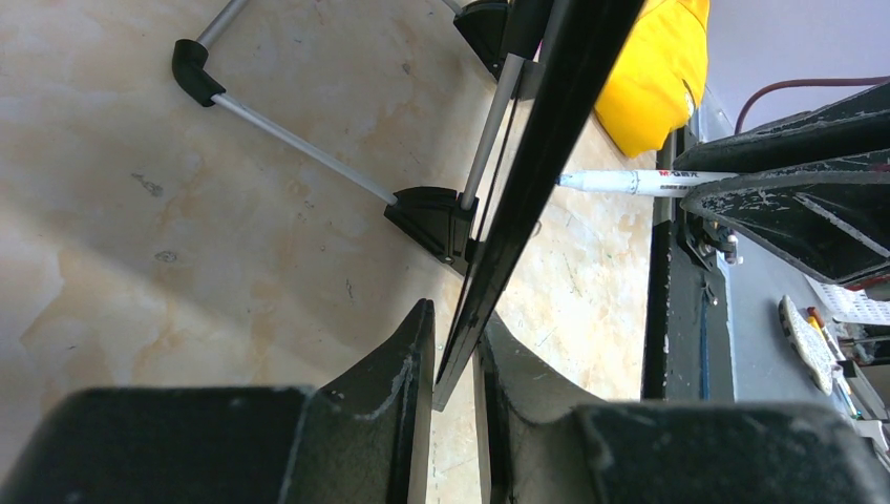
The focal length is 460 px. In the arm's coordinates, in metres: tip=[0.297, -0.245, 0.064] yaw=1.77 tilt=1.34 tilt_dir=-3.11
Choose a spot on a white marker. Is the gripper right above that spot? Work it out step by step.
White marker: at (647, 183)
Spot straight below the gripper: (373, 341)
Gap right in the image ≈ 0.059 m
Gap up in the image ≈ 0.050 m
Image right, in the arm's axes = (cos(yaw), sin(yaw)) = (cos(1.77), sin(1.77)) = (-0.198, 0.980)
Image up, in the arm's axes = (-sin(yaw), cos(yaw)) = (-0.980, -0.198)
Move = gap right * image right + gap up * image up = 0.059 * (-0.198, 0.980) + 0.050 * (-0.980, -0.198) = (-0.061, 0.048) m
New position = tip + move = (0.297, -0.245) + (-0.061, 0.048) = (0.236, -0.197) m
Distance to move = sqrt((-0.061)^2 + 0.048^2) = 0.078 m
Lined up (within 0.02 m)? 0.078 >= 0.02, so no
